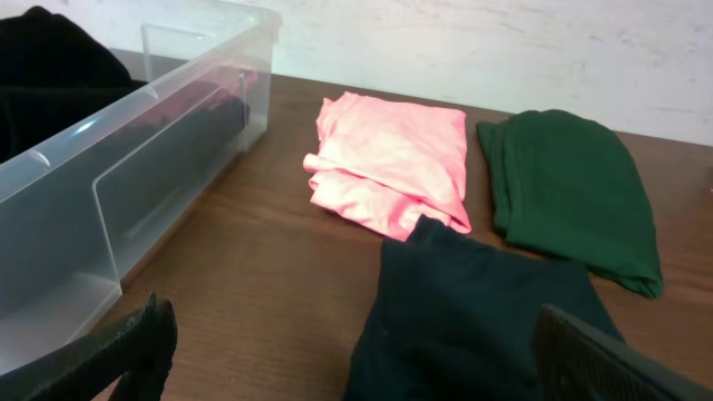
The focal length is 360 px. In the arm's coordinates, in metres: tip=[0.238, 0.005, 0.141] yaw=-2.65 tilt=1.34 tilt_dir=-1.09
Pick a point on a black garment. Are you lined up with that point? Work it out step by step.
Black garment: at (441, 350)
Going straight down, the gripper lands: below the image
Gap right in the image ~ 0.062 m
Gap up in the image ~ 0.065 m
Image right, in the arm's axes = (cos(yaw), sin(yaw)) = (cos(-2.65), sin(-2.65)) = (-0.882, -0.472)
Image up, in the arm's axes = (-sin(yaw), cos(yaw)) = (0.472, -0.882)
Move = gap right * image right + gap up * image up = 0.062 * (-0.882, -0.472) + 0.065 * (0.472, -0.882) = (-0.024, -0.087) m
Goal = tip + move = (0.238, 0.005) + (-0.024, -0.087) = (0.214, -0.082) m
Distance to move = sqrt((-0.024)**2 + (-0.087)**2) = 0.090 m
Lined up (within 0.02 m)? 0.090 >= 0.02, so no
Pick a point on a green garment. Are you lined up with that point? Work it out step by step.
Green garment: at (573, 207)
Going straight down, the gripper lands: below the image
Gap right in the image ~ 0.214 m
Gap up in the image ~ 0.212 m
Image right, in the arm's axes = (cos(yaw), sin(yaw)) = (cos(-2.65), sin(-2.65)) = (-0.882, -0.472)
Image up, in the arm's axes = (-sin(yaw), cos(yaw)) = (0.472, -0.882)
Move = gap right * image right + gap up * image up = 0.214 * (-0.882, -0.472) + 0.212 * (0.472, -0.882) = (-0.089, -0.288) m
Goal = tip + move = (0.238, 0.005) + (-0.089, -0.288) = (0.149, -0.283) m
Distance to move = sqrt((-0.089)**2 + (-0.288)**2) = 0.301 m
Lined up (within 0.02 m)? 0.301 >= 0.02, so no
